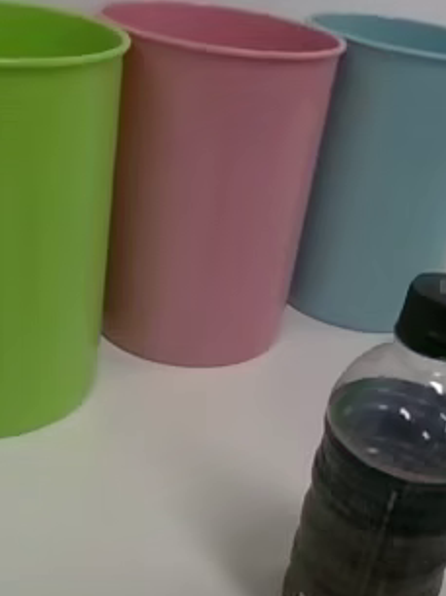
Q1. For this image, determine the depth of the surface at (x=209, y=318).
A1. about 52.8 cm

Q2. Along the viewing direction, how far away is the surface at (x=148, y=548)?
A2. about 39.5 cm

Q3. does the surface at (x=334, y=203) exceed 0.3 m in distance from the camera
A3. yep

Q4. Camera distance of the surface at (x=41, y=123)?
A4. about 37.3 cm

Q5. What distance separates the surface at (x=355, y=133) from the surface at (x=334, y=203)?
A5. about 5.7 cm

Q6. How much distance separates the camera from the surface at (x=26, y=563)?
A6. about 37.8 cm

